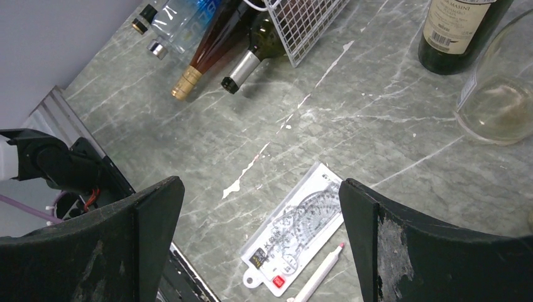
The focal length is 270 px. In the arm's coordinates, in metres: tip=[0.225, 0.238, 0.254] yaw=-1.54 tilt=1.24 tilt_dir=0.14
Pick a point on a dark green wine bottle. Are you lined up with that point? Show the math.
Dark green wine bottle: pixel (265, 48)
Spot straight below the gripper: (322, 223)
Offset right in the picture ≈ -0.064 m
Offset up in the picture ≈ 0.262 m
Picture right, in the arm's axes = (cos(yaw), sin(yaw)) = (cos(-1.54), sin(-1.54)) = (0.031, -1.000)
Picture up, in the arm's axes = (-sin(yaw), cos(yaw)) = (1.000, 0.031)
Move = offset right · picture right + offset up · picture up = -0.064 · (0.031, -1.000) + 0.262 · (1.000, 0.031) = (0.260, 0.072) m
New position = tip + move = (0.225, 0.238) + (0.260, 0.072) = (0.485, 0.310) m
Distance to move = √(0.260² + 0.072²) = 0.270 m
Lined up (within 0.02 m)? 0.270 ≥ 0.02, so no
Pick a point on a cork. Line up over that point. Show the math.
Cork: pixel (191, 75)
Spot straight below the gripper: (322, 223)
Offset right in the picture ≈ -0.205 m
Offset up in the picture ≈ 0.251 m
Picture right, in the arm's axes = (cos(yaw), sin(yaw)) = (cos(-1.54), sin(-1.54)) = (0.031, -1.000)
Picture up, in the arm's axes = (-sin(yaw), cos(yaw)) = (1.000, 0.031)
Move = offset right · picture right + offset up · picture up = -0.205 · (0.031, -1.000) + 0.251 · (1.000, 0.031) = (0.245, 0.213) m
New position = tip + move = (0.225, 0.238) + (0.245, 0.213) = (0.470, 0.451) m
Distance to move = √(0.245² + 0.213²) = 0.325 m
Lined up before the move (within 0.02 m)? 0.325 ≥ 0.02, so no
